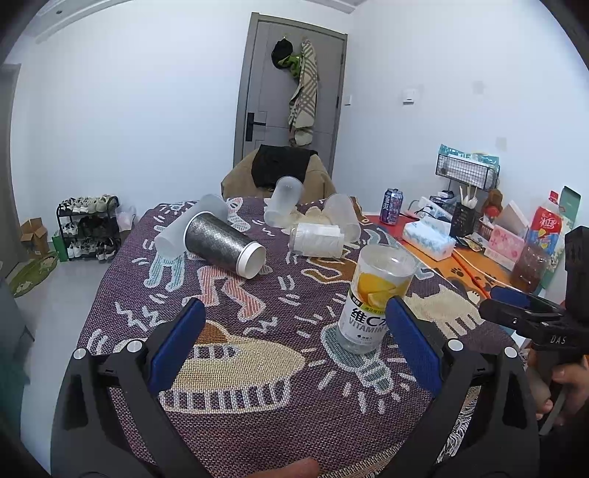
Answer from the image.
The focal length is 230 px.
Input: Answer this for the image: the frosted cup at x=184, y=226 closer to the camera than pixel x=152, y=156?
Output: yes
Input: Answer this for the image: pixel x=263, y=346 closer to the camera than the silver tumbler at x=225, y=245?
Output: yes
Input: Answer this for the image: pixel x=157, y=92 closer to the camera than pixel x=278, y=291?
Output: no
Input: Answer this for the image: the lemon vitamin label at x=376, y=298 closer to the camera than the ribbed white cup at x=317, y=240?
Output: yes
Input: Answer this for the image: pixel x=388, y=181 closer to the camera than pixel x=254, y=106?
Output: yes
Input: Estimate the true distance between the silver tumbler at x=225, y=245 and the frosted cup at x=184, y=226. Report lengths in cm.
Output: 11.3
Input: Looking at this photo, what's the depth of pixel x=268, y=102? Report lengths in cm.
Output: 158.8
